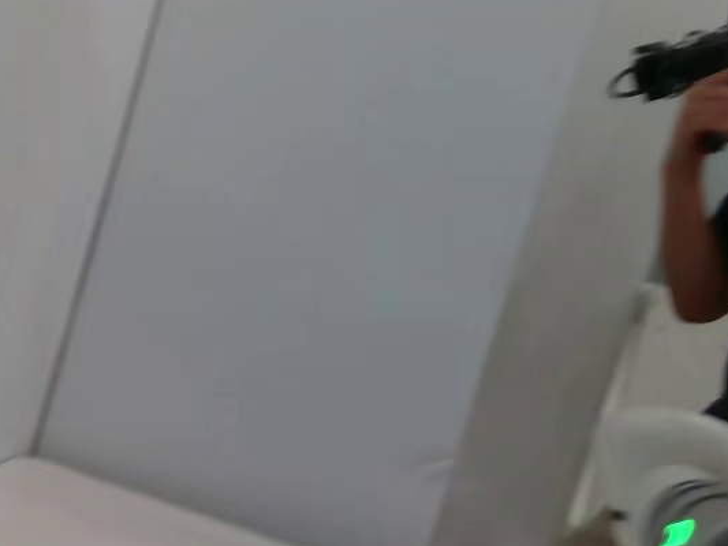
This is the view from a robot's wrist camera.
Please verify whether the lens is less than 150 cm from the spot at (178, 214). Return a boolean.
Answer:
true
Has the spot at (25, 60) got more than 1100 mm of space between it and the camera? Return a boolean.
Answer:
false
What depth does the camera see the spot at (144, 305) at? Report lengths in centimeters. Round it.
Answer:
About 79 cm from the camera.
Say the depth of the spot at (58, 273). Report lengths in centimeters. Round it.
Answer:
Looks like 75 cm.
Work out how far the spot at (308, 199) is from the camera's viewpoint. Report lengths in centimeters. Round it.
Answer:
Looks like 79 cm.
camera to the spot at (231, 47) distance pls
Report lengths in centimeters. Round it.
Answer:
Its depth is about 78 cm.
